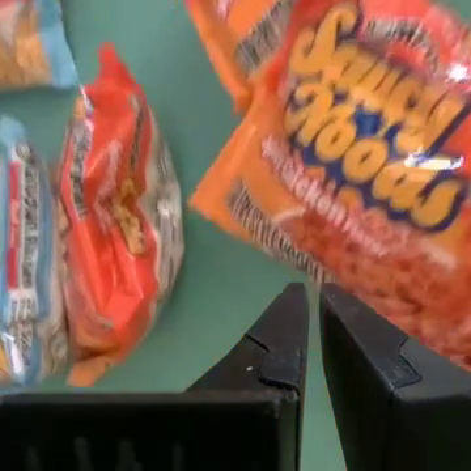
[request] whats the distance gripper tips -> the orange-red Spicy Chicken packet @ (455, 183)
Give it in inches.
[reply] 2.1 in
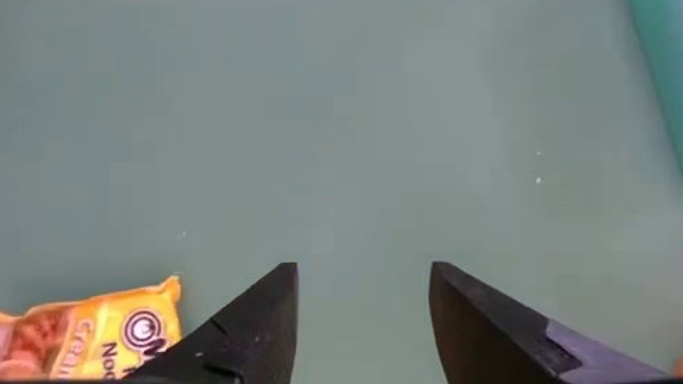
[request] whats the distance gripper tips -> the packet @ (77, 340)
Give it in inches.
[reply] 8.6 in
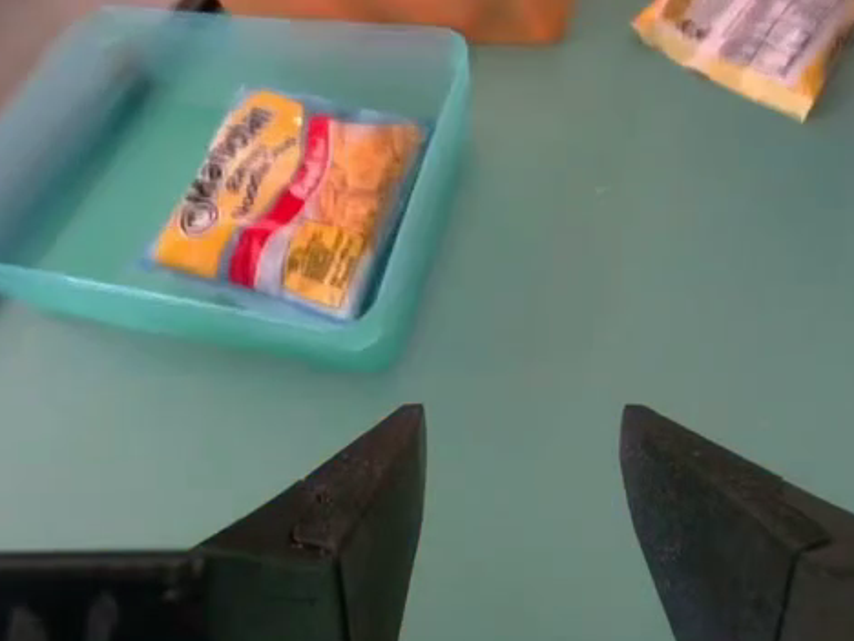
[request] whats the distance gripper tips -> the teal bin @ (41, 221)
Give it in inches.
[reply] 14.8 in
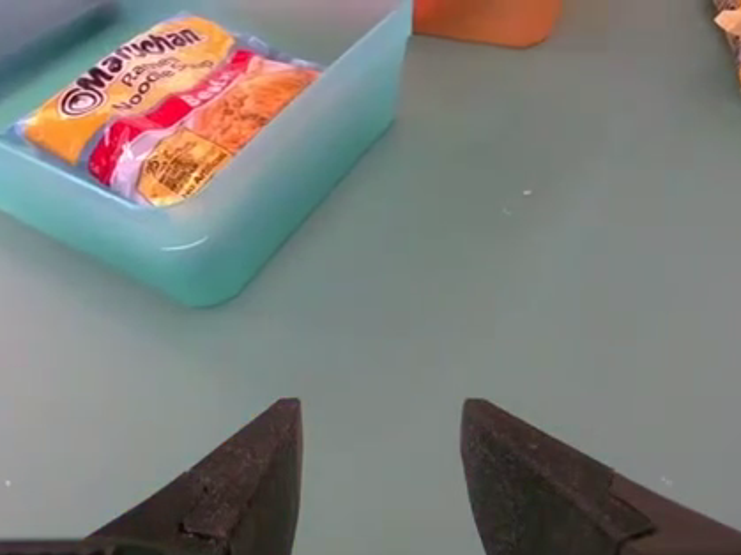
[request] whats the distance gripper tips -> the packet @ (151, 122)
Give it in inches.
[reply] 8.5 in
